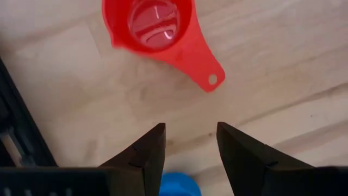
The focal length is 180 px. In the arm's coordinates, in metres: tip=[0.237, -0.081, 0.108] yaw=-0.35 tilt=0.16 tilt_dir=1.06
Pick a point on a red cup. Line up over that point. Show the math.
Red cup: at (149, 22)
Going straight down, the gripper lands at: (181, 96)
Gap right in the picture ≈ -0.037 m
Gap up in the picture ≈ 0.091 m
Picture right, in the arm's axes = (cos(yaw), sin(yaw)) = (cos(-0.35), sin(-0.35)) = (0.939, -0.343)
Picture up, in the arm's axes = (-sin(yaw), cos(yaw)) = (0.343, 0.939)
Move = gap right × picture right + gap up × picture up = -0.037 × (0.939, -0.343) + 0.091 × (0.343, 0.939) = (-0.004, 0.098) m
Target = tip + move = (0.237, -0.081) + (-0.004, 0.098) = (0.233, 0.017) m
Length of the move = √((-0.004)² + 0.098²) = 0.098 m
Lined up already (within 0.02 m)? 0.098 ≥ 0.02, so no
